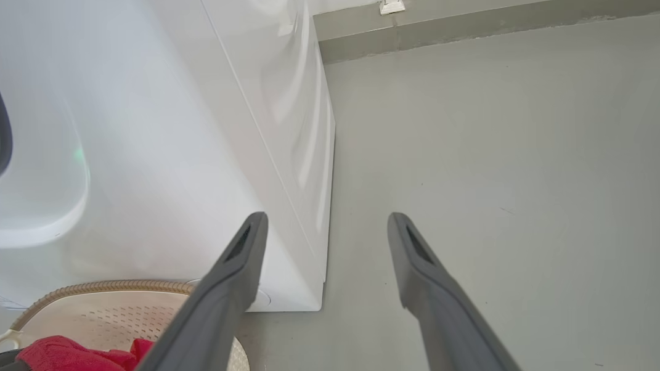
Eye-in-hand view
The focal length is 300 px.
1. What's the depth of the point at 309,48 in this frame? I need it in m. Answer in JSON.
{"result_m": 0.509}
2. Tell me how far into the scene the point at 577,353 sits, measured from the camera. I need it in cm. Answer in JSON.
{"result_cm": 35.2}
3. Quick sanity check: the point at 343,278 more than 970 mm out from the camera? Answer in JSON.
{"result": false}
